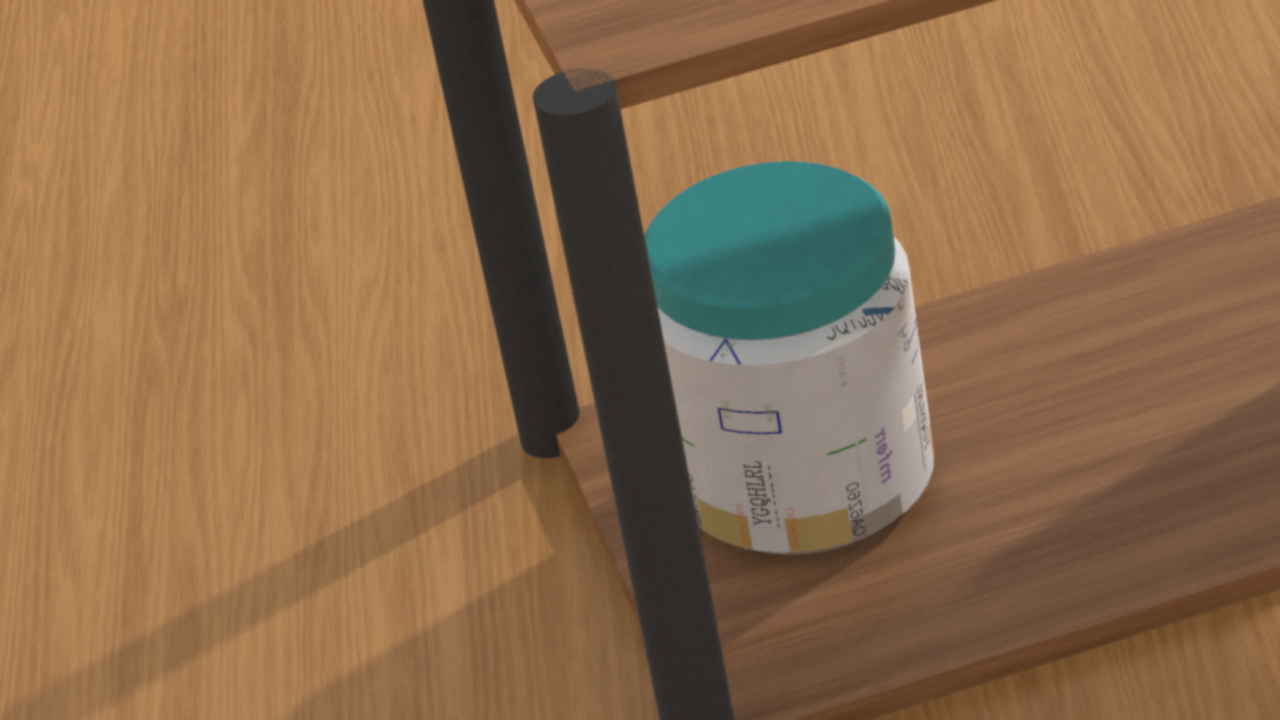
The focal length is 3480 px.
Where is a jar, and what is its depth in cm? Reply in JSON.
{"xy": [791, 356], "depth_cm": 100.3}
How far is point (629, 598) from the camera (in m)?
1.06
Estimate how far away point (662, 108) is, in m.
1.28
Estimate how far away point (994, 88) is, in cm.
126.1
